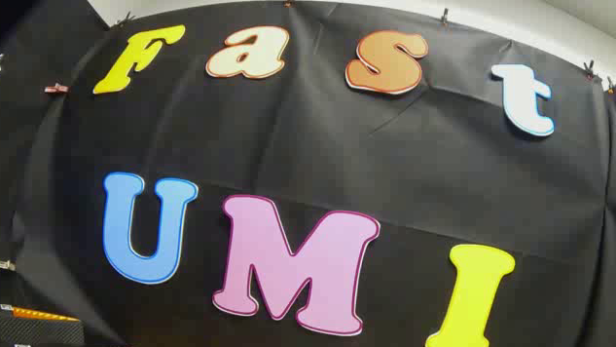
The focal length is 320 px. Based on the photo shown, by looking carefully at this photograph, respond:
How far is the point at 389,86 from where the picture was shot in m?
0.753

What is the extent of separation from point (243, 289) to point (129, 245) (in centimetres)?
37.4

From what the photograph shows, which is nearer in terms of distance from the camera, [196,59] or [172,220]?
[172,220]

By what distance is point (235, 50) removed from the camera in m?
0.881

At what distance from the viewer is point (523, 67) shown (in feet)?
2.407

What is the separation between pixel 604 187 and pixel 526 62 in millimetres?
501

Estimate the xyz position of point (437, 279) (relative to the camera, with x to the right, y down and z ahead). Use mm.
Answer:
(280, 259, 600)

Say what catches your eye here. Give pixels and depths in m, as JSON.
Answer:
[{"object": "black cloth wall", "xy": [448, 176], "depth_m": 0.664}]

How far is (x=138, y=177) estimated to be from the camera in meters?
0.786

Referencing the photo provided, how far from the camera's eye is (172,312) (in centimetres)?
70.0

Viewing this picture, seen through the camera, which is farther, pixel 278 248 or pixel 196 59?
pixel 196 59

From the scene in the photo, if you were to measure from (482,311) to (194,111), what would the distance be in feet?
3.094

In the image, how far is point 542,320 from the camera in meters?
0.519

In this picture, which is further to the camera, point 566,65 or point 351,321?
point 566,65

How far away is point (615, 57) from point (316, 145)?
1.302 meters

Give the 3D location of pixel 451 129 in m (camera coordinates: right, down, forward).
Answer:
(0.339, -0.136, 0.704)

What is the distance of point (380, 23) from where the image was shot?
839 mm

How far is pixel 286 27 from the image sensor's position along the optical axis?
882mm
